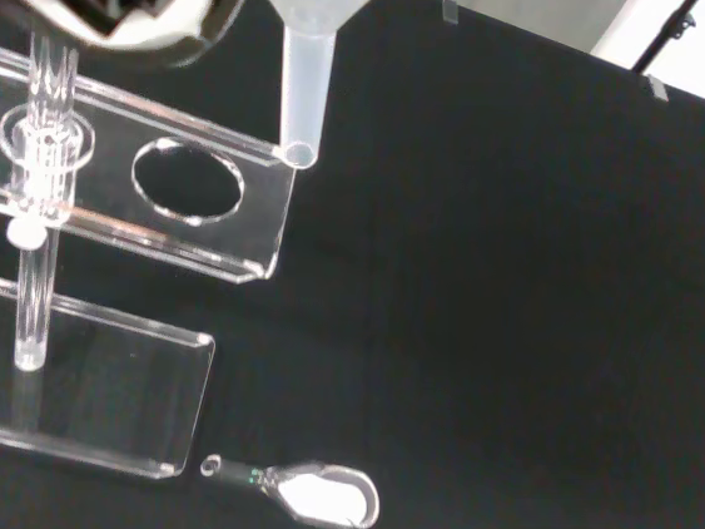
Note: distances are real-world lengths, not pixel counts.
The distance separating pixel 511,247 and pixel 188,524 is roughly 37.0 centimeters.
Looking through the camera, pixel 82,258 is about 50.2 centimeters away.
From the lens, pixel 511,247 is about 66.7 centimeters away.
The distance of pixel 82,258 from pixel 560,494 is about 36.0 centimeters.
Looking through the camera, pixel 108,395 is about 44.9 centimeters away.
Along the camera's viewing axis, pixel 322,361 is 52.1 centimeters out.
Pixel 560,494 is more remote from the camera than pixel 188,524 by 10.6 centimeters.
